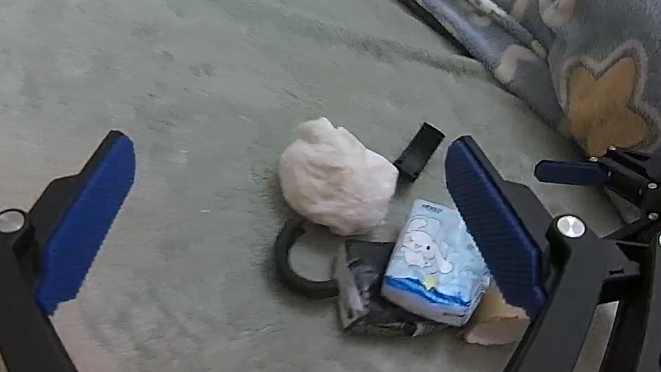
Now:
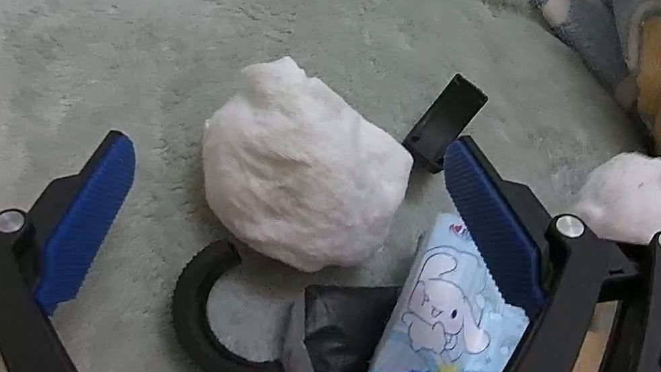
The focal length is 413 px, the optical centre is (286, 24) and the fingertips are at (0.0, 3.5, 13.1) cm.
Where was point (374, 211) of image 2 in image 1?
[378, 196]
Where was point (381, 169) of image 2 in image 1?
[380, 174]
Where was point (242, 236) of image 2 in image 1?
[307, 212]
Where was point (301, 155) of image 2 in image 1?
[339, 164]
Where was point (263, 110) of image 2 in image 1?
[316, 144]
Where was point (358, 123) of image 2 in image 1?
[366, 151]
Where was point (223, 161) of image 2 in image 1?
[296, 171]
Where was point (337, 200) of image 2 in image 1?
[358, 187]
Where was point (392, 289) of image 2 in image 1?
[393, 242]
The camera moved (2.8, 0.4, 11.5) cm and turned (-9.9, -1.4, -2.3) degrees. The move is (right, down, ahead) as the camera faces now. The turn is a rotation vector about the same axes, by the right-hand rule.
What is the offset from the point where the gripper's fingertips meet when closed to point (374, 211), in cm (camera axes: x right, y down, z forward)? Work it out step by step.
Same point in image 1: (378, 196)
Lens distortion: too large to triangulate
Estimated depth ~ 12.1 cm
Right of the camera ~ 2.8 cm
Down from the camera ~ 6.0 cm
From the fingertips = (right, down, depth) - fingertips = (2.8, 6.0, 12.1) - (0.0, 3.5, 13.1) = (2.8, 2.5, -1.0) cm
If I closed now, would that point be between the fingertips? no
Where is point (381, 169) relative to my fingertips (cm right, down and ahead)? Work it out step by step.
Same point in image 1: (380, 174)
Lens distortion: too large to triangulate
Estimated depth ~ 12.9 cm
Right of the camera ~ 3.2 cm
Down from the camera ~ 4.8 cm
From the fingertips = (right, down, depth) - fingertips = (3.2, 4.8, 12.9) - (0.0, 3.5, 13.1) = (3.2, 1.3, -0.2) cm
If I closed now, would that point be between the fingertips? maybe
